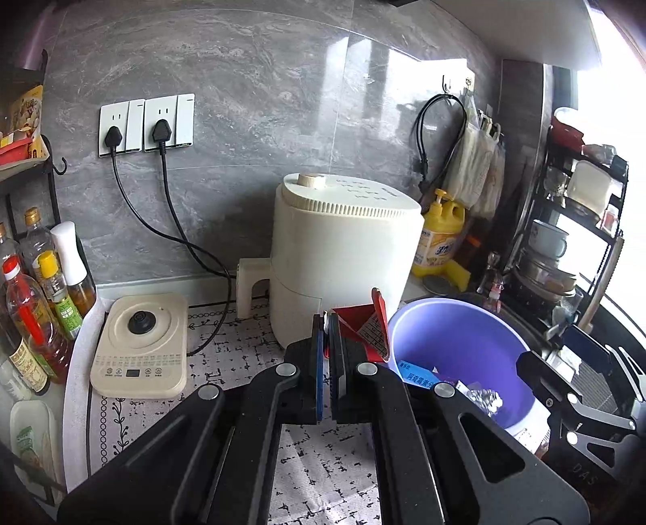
Measured from the camera, the farther of the white air fryer at [343, 259] and the point at [356, 349] is the white air fryer at [343, 259].
The estimated depth of the red folded carton at [359, 325] from the camera is 0.129 m.
distance from the red folded carton at [359, 325] to the white air fryer at [343, 259] is roughly 0.162 m
